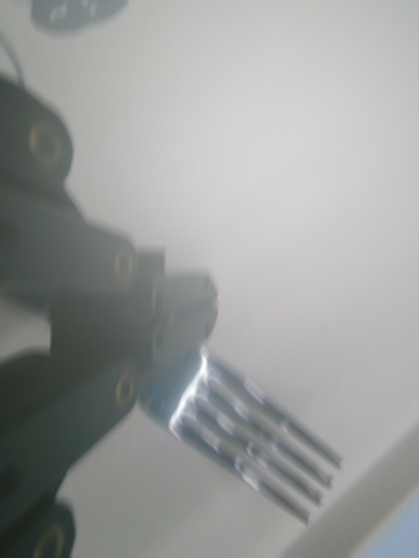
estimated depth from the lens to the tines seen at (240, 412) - 11.7 centimeters.
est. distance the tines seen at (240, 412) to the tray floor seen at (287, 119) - 9.6 centimeters.
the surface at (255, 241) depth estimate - 12.1 centimeters.
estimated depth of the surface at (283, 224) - 12.4 centimeters.
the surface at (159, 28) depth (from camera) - 11.5 centimeters.
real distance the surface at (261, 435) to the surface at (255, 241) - 6.1 centimeters.
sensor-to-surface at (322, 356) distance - 12.6 centimeters.
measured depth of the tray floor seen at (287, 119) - 12.5 centimeters.
